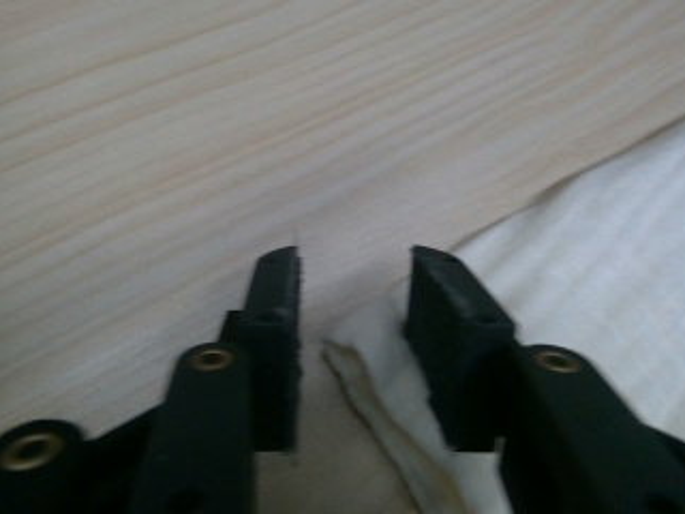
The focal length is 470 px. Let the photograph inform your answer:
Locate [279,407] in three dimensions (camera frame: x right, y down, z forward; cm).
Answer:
(-1.1, 2.5, 7.6)

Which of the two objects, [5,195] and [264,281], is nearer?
[264,281]

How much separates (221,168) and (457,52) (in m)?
0.088

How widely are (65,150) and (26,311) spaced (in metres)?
0.048

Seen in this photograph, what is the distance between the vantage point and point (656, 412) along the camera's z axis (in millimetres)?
112

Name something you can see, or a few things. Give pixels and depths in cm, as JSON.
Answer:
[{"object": "cloth", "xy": [632, 247], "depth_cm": 13.0}]

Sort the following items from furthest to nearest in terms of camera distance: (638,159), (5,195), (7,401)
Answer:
(638,159)
(5,195)
(7,401)

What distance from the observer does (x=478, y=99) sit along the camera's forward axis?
0.149 meters

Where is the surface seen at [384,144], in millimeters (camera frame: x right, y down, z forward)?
(12, -33, 138)

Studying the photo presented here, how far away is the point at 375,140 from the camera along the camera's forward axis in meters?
0.139

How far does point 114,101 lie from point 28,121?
25mm

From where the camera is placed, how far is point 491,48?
159mm

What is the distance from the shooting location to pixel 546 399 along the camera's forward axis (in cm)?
6.2

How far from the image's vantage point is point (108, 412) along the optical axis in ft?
0.330

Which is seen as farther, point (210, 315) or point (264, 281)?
point (210, 315)

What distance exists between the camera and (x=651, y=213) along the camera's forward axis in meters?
0.135

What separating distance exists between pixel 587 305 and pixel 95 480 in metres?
0.115

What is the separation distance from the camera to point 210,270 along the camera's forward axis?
0.117 meters
